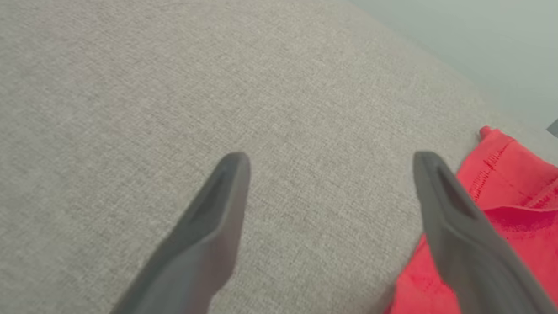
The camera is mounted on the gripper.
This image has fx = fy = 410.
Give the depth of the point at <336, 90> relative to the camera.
The point at <336, 90> sits about 0.260 meters away.

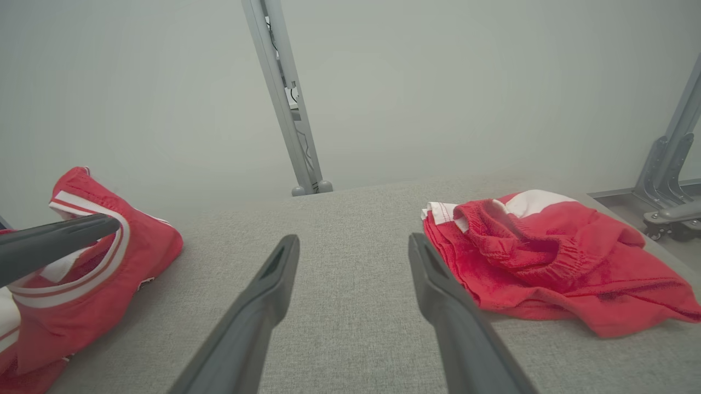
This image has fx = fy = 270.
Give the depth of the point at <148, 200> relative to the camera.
The point at <148, 200> sits about 0.766 meters away.

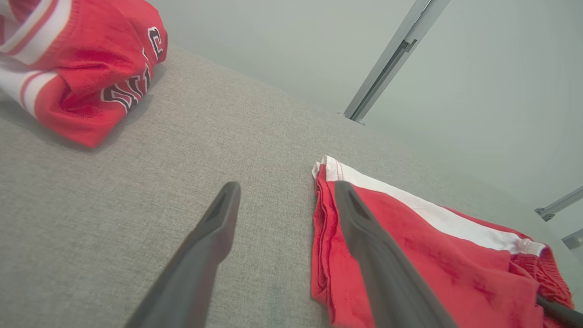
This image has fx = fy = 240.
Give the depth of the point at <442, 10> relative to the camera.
The point at <442, 10> sits about 0.546 meters away.

